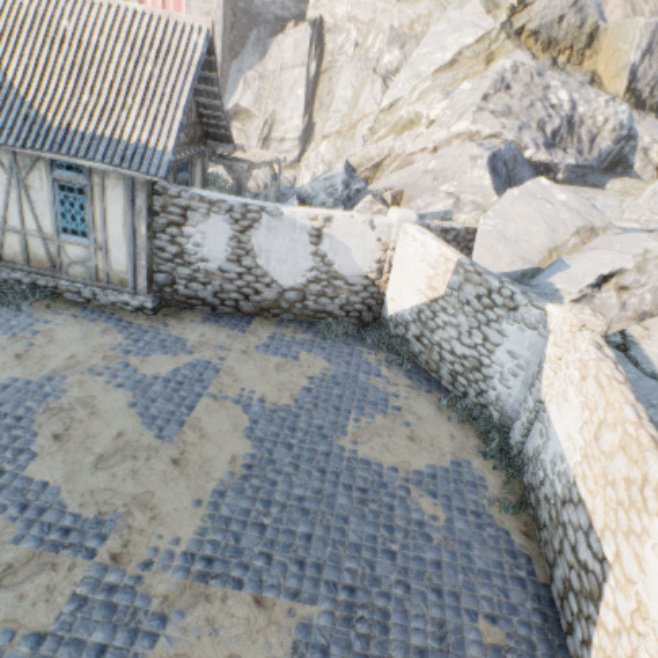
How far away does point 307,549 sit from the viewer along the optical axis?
7.49 metres

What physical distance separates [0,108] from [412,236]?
9408 mm

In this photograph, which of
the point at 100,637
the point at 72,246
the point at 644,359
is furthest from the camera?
the point at 72,246

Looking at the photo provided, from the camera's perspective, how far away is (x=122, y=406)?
32.3ft

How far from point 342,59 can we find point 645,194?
27.1 m

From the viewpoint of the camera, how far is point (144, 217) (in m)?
12.4

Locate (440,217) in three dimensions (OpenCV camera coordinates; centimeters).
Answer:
(360, -350, 1672)

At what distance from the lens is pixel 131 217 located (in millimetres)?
12341

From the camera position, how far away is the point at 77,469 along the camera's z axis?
27.2 feet

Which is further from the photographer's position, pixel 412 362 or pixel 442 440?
pixel 412 362

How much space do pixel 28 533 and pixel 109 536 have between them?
1.03 meters

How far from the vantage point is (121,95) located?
12.0 m

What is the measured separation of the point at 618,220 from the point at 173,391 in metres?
14.3

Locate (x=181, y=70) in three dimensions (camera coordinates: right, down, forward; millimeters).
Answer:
(-3202, -5632, 12141)

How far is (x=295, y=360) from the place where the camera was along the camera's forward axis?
40.5 ft

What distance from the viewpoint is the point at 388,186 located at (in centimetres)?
2164

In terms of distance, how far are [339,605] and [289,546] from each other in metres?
1.16

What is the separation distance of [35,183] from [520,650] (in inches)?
518

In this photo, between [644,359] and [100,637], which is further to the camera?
[644,359]

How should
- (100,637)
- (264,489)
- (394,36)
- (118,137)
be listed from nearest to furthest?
1. (100,637)
2. (264,489)
3. (118,137)
4. (394,36)

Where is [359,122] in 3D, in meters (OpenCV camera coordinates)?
(1.98, -12.69, 33.33)

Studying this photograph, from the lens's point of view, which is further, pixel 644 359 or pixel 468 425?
pixel 468 425

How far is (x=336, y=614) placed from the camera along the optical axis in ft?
21.7
